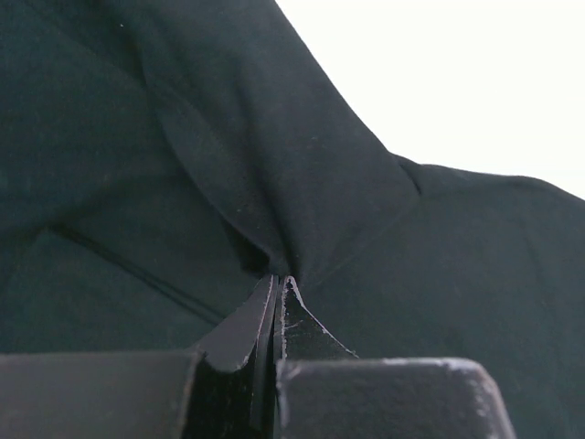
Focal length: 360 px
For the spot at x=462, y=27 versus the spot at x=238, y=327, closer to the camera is the spot at x=238, y=327.
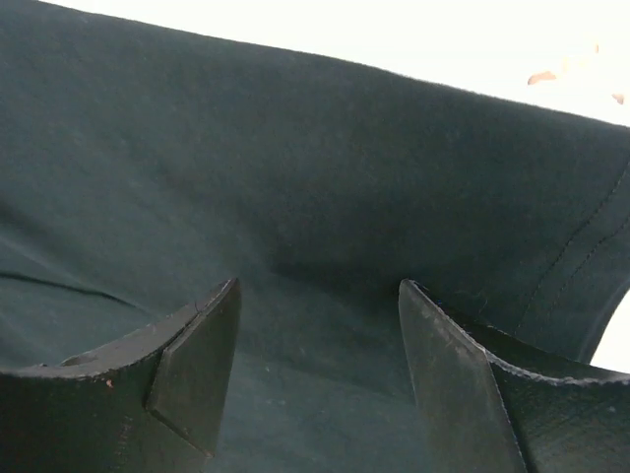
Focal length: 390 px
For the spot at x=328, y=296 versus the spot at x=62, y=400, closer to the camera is the spot at x=62, y=400.
